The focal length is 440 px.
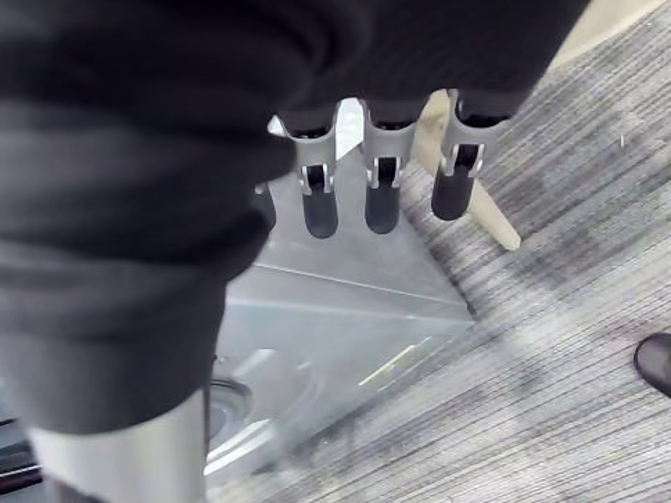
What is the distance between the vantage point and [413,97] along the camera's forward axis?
0.09 metres

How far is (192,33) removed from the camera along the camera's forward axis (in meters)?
0.05

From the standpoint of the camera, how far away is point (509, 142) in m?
0.62

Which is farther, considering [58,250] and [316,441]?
[316,441]

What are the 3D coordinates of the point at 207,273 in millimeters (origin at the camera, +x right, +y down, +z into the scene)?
(-19, 3, 62)

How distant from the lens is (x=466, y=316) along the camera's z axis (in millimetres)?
585

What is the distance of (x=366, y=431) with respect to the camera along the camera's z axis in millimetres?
703

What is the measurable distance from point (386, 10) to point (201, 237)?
0.04 m

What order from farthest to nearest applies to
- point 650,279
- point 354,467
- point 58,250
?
point 354,467, point 650,279, point 58,250

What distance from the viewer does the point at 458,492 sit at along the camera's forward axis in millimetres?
608

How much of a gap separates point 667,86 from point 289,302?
539 millimetres

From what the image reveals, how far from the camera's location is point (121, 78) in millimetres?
47

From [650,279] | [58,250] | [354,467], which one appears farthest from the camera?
[354,467]

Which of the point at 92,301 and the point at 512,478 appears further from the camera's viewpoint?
the point at 512,478

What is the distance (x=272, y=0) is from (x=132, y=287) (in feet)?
0.13

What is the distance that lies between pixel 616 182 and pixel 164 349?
24.15 inches

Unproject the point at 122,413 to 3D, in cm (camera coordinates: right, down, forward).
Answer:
(-3.3, 2.5, 6.4)

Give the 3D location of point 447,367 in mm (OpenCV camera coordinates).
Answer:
(161, 169, 632)

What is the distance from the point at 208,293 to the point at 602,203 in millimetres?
598

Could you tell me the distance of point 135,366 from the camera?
0.201 feet

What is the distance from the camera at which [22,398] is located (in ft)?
0.20

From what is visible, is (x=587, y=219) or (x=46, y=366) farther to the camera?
(x=587, y=219)

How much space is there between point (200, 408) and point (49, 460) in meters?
0.03
